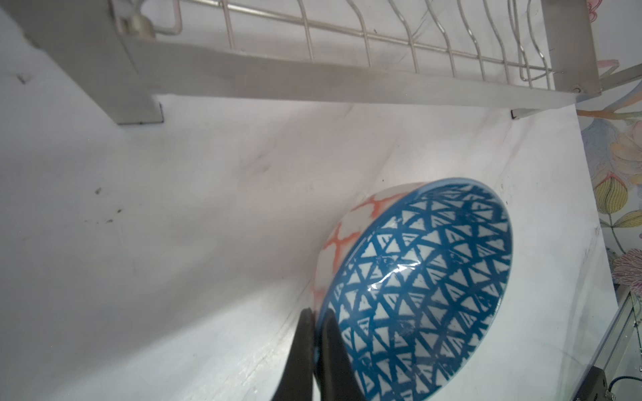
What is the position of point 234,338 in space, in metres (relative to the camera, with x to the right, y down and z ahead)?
(-0.047, 0.076, 0.127)

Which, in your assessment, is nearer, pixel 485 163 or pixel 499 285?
pixel 499 285

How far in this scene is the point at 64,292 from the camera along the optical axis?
3.87 inches

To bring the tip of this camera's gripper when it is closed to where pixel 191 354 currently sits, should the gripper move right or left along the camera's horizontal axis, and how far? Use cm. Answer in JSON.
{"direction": "left", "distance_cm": 6.5}

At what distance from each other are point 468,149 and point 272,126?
20.6cm

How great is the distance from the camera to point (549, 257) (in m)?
0.294

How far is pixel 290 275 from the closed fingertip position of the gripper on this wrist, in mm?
51

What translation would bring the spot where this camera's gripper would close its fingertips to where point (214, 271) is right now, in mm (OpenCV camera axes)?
(-56, -11, 30)

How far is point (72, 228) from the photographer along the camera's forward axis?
0.100 meters

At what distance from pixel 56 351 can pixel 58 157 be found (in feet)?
0.256

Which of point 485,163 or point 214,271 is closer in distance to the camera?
point 214,271

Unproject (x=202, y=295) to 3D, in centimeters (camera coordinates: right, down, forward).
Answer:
(-6.2, 5.1, 12.1)

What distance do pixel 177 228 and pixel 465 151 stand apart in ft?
0.841

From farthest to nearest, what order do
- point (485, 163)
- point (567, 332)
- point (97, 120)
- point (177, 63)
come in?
point (567, 332)
point (485, 163)
point (97, 120)
point (177, 63)

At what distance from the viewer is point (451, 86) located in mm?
123

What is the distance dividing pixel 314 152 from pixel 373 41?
0.342 feet

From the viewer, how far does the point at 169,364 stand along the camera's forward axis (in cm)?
11.3

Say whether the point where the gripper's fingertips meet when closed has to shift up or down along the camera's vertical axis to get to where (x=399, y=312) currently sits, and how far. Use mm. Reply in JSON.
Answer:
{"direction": "down", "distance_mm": 21}

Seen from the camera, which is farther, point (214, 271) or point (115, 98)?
point (214, 271)

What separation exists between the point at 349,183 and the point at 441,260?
0.251 feet

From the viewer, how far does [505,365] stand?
0.774ft

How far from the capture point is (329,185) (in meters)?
0.158

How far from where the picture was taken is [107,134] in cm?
10.8

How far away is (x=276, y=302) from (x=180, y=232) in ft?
0.219

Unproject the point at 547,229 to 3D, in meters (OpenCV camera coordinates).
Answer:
(0.303, 0.043, 0.297)

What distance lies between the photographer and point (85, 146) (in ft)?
0.340

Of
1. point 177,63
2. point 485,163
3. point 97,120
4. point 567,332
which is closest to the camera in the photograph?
point 177,63
